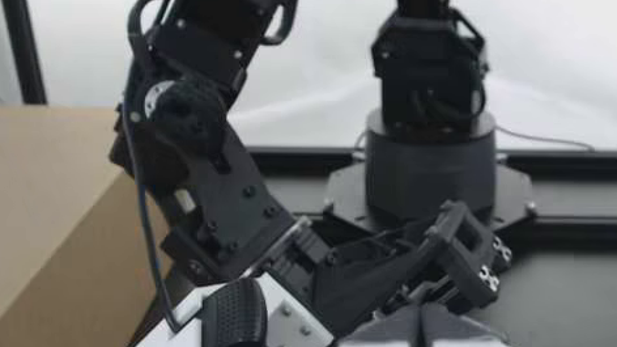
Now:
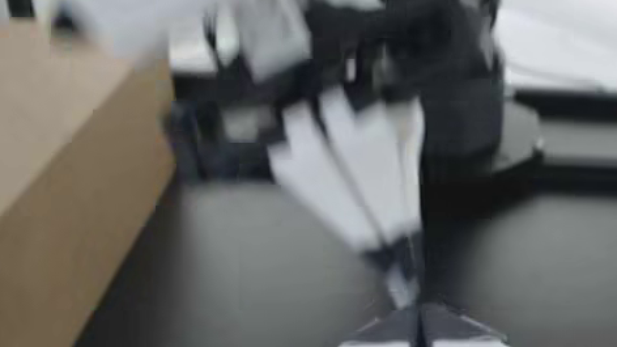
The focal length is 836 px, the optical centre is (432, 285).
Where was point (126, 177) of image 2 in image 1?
[136, 250]
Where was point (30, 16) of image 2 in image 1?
[43, 104]
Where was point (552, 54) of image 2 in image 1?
[542, 118]
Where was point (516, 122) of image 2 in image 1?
[509, 185]
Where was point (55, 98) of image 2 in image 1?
[69, 178]
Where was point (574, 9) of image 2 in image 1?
[561, 76]
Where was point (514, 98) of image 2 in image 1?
[506, 163]
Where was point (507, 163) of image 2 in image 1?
[502, 223]
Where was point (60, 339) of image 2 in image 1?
out of view
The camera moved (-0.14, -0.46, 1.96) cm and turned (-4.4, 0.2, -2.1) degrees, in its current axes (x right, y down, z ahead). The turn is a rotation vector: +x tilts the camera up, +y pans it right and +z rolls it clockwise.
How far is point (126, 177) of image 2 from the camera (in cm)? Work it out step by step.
Same point in image 1: (136, 250)
Lens distortion: small
With the camera's turn undone = (136, 250) rotated by (4.4, -0.2, 2.1) degrees = (133, 174)
Parallax in x = 133 - 126 = 7 px, too small to triangulate
Depth by eye ≈ 60.3 cm
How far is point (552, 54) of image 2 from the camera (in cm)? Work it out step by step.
Same point in image 1: (542, 118)
Lens distortion: small
With the camera's turn undone = (542, 118) rotated by (4.4, -0.2, 2.1) degrees = (548, 54)
Parallax in x = 548 - 552 = -4 px, too small to triangulate
Depth by eye ≈ 98.7 cm
